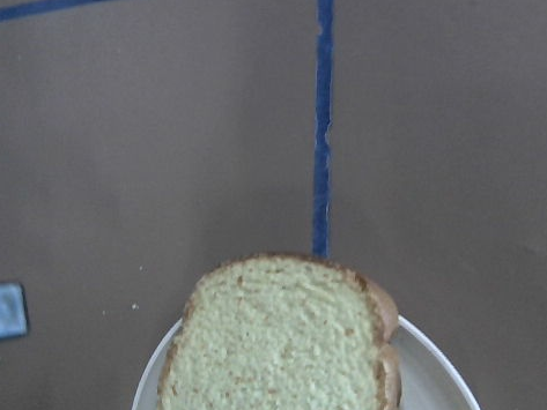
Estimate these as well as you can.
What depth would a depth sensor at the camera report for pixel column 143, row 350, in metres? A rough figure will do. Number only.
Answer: 0.34
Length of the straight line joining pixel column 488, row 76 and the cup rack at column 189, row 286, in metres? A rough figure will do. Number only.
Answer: no cup rack in view
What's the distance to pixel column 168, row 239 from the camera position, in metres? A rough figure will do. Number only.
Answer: 0.33
